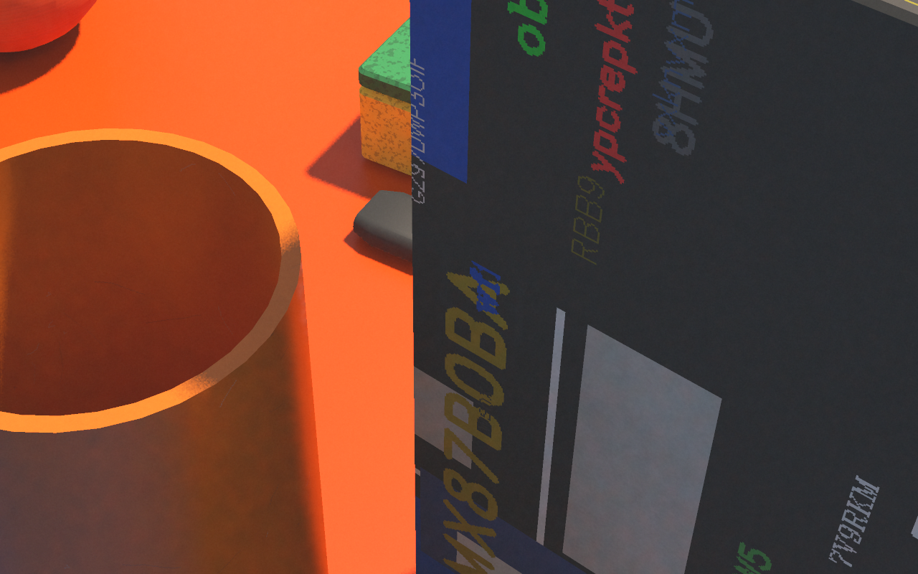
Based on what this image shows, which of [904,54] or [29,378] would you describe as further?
[29,378]

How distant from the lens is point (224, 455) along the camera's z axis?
0.706 feet

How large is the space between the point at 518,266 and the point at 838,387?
5.1cm

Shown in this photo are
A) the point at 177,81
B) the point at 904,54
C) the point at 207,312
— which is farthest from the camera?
the point at 177,81

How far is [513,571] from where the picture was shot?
26.8cm

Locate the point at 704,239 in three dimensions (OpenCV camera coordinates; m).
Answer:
(0.031, -0.006, 0.188)

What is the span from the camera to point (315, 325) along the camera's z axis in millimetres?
369

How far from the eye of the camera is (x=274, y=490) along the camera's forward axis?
232mm

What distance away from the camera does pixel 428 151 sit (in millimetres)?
214

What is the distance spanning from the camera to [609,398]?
0.721ft

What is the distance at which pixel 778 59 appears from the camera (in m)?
0.164

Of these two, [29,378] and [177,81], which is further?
[177,81]

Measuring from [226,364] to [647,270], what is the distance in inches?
2.38

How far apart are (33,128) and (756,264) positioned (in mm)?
291

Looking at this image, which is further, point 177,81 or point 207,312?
point 177,81

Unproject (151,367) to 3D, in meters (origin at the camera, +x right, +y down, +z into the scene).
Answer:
(-0.059, 0.015, 0.281)

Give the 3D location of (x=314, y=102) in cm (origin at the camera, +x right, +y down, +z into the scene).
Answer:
(-4.3, -5.5, 43.4)

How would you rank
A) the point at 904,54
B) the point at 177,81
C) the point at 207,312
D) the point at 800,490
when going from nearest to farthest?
the point at 904,54 < the point at 800,490 < the point at 207,312 < the point at 177,81

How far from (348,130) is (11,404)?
6.96 inches

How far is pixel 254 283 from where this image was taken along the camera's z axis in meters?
0.252

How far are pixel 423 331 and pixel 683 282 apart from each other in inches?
2.34

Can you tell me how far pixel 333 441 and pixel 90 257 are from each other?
100mm

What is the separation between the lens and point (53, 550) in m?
0.217
